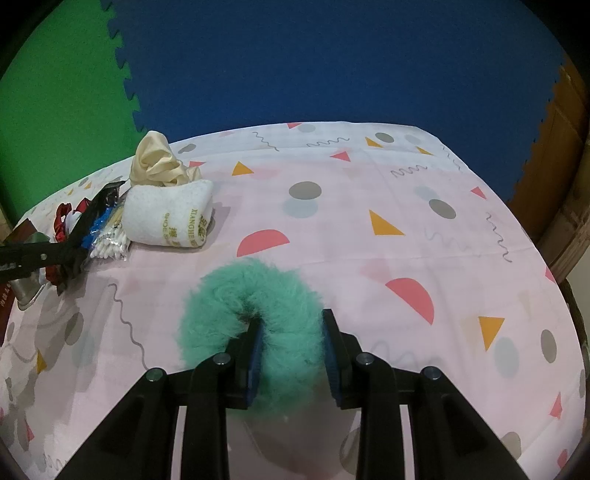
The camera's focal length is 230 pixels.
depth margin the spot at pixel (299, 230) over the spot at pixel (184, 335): 2.4 inches
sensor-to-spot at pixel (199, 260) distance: 6.3 inches
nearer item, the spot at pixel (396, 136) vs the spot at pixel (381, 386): the spot at pixel (381, 386)
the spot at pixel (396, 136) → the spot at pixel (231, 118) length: 11.0 inches
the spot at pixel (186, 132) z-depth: 13.3 inches
